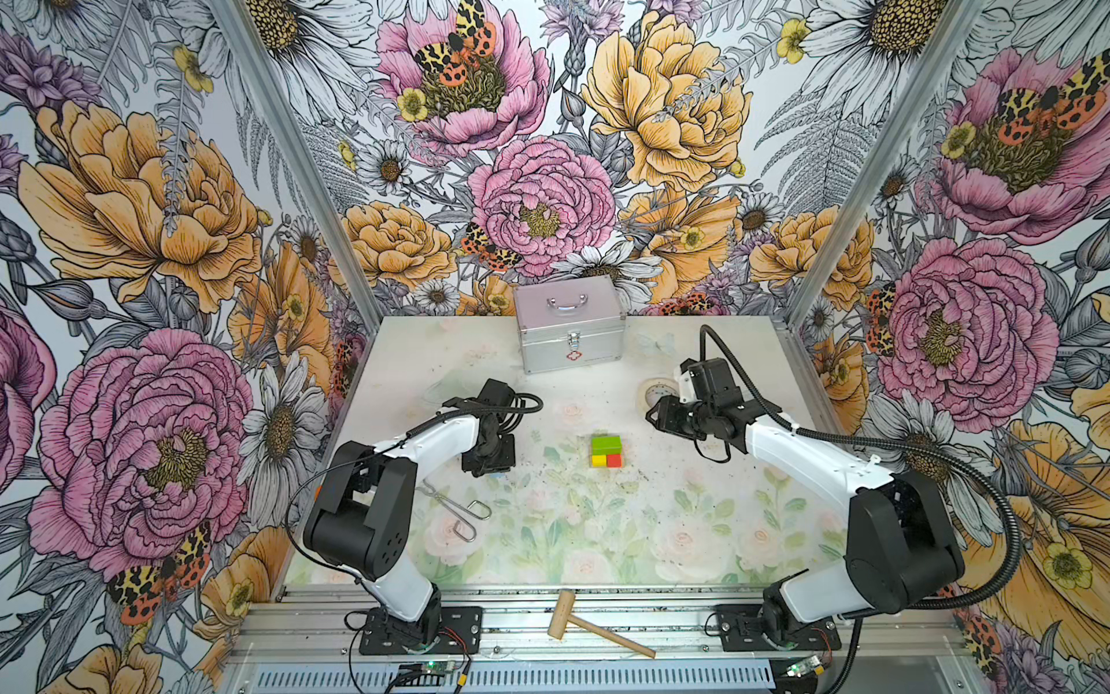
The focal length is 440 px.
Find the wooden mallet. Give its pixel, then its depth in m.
(561, 616), 0.750 m
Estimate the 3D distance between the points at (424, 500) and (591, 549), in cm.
35.1
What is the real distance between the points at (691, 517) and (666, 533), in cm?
6.1
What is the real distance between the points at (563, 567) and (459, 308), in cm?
74.0
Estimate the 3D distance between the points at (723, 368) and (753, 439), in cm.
13.0
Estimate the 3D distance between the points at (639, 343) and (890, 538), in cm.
78.7
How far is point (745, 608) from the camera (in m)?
0.773
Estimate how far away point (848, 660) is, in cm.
70.6
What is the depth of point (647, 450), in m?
0.983
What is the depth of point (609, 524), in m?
0.873
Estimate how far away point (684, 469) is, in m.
0.951
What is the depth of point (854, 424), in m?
1.037
